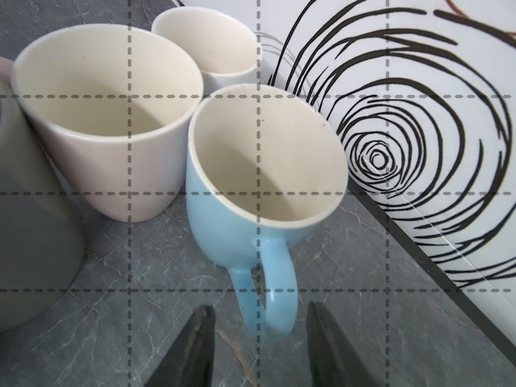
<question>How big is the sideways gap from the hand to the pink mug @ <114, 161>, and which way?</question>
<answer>Left by 0.062m</answer>
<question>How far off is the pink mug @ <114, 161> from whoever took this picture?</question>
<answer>0.113m</answer>
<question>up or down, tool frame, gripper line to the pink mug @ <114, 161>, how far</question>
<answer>Up by 0.039m</answer>
